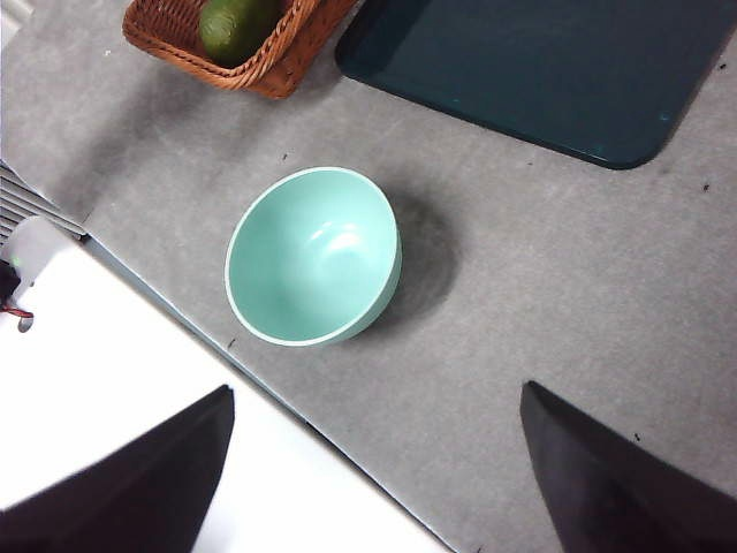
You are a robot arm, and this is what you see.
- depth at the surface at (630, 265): 30.6 centimeters
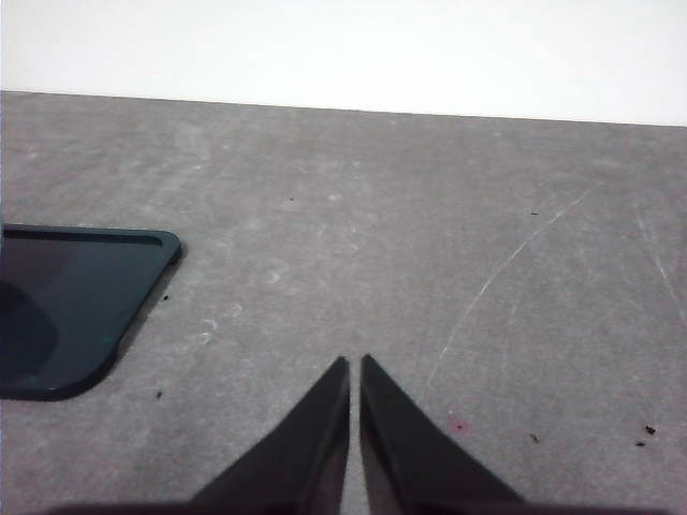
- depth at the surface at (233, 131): 59.9 centimeters
